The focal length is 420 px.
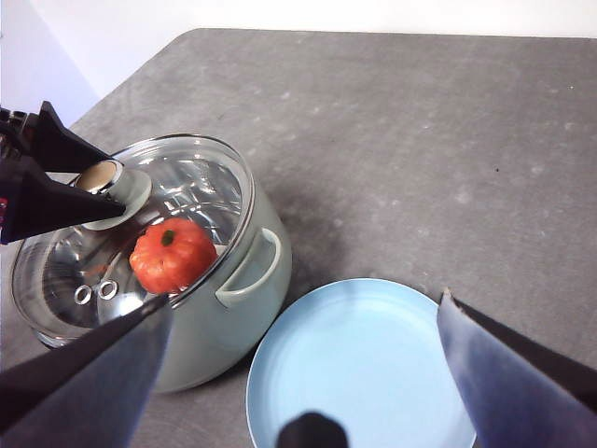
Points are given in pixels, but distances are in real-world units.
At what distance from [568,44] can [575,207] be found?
0.309 metres

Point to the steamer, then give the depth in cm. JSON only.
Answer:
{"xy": [234, 290], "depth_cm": 34.7}

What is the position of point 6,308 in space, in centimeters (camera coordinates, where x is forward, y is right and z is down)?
(56.4, -40.0, 11.5)

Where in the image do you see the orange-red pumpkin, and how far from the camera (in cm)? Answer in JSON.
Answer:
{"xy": [170, 257], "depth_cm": 40.1}

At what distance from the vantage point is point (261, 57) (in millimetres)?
830

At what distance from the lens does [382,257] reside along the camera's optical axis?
463 millimetres

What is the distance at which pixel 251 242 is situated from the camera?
360 mm

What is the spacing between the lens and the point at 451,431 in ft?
1.101

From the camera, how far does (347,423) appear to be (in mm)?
363

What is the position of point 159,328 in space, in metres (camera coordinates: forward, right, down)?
(0.117, -0.041, 0.029)

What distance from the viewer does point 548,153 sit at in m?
0.491

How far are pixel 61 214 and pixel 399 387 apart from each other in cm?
30.9

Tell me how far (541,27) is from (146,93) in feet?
2.344

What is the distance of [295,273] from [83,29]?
1.194 meters

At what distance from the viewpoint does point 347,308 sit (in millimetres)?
426

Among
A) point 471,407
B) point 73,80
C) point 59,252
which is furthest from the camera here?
point 73,80

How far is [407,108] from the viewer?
2.005 feet

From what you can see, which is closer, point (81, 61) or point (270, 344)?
point (270, 344)
